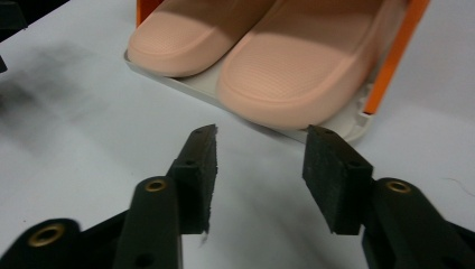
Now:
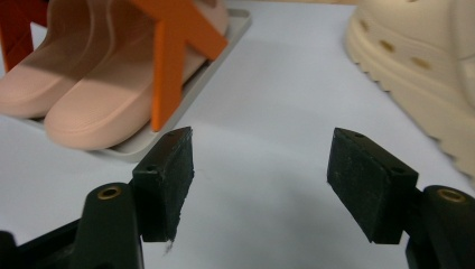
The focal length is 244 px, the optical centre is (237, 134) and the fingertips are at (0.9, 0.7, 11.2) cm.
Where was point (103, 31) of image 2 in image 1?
out of view
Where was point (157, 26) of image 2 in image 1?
out of view
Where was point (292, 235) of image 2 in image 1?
out of view
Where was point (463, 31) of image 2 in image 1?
out of view
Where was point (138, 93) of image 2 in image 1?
[353, 56]
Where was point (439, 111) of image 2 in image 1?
out of view
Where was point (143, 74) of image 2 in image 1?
[347, 31]
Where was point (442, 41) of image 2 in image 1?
out of view
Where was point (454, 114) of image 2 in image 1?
out of view
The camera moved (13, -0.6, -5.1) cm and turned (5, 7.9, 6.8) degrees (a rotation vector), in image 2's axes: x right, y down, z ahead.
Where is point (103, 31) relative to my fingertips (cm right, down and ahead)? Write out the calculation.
Same point in image 1: out of view, so can't triangulate
Depth by eye ≈ 27.3 cm
Right of the camera = (x − centre x) × depth / focal length = (103 − 237) × 27.3 / 244 = -15.0 cm
Down from the camera = (y − centre y) × depth / focal length = (31 − 134) × 27.3 / 244 = -11.5 cm
Offset = (right, down, depth) − fingertips = (-15.0, -11.5, 27.3) − (0.9, 0.7, 11.2) = (-15.9, -12.2, 16.1) cm
Between the fingers? no
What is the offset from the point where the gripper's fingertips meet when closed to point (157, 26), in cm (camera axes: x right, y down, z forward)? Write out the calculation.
Same point in image 1: out of view, so can't triangulate
Depth by eye ≈ 18.5 cm
Right of the camera = (x − centre x) × depth / focal length = (157 − 237) × 18.5 / 244 = -6.1 cm
Down from the camera = (y − centre y) × depth / focal length = (26 − 134) × 18.5 / 244 = -8.2 cm
Offset = (right, down, depth) − fingertips = (-6.1, -8.2, 18.5) − (0.9, 0.7, 11.2) = (-7.0, -8.9, 7.3) cm
Between the fingers? no
